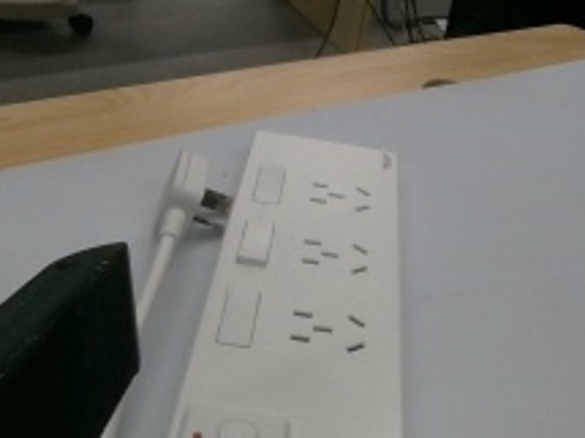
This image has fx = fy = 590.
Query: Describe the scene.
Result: A white power strip with switches and sockets lies on a pale surface, with its plug and cable beside it. A dark gripper part shows at the lower left. Behind are a wooden edge, a grey floor, a caster wheel and some dark cables.
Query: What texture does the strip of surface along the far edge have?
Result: Light wood grain
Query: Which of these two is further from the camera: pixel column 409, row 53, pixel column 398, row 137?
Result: Pixel column 409, row 53
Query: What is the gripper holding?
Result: Nothing that can be seen
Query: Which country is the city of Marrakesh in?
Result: Marrakesh is in Morocco.
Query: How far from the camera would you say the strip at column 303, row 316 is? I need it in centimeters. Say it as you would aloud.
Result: Twenty-five centimetres
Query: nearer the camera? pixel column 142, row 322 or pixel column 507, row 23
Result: Pixel column 142, row 322
